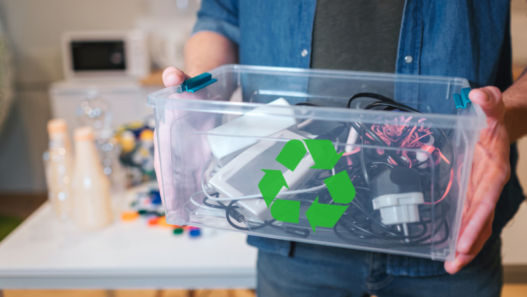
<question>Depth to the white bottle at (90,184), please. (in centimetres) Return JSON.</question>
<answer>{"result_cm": 92.4}</answer>
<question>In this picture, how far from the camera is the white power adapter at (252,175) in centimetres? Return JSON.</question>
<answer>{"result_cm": 53.5}</answer>
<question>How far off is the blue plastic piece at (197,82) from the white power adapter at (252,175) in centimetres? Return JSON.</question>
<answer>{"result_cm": 14.9}</answer>
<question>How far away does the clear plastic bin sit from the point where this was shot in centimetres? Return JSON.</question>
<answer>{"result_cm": 51.2}</answer>
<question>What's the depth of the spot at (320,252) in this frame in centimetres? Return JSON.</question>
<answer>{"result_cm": 70.4}</answer>
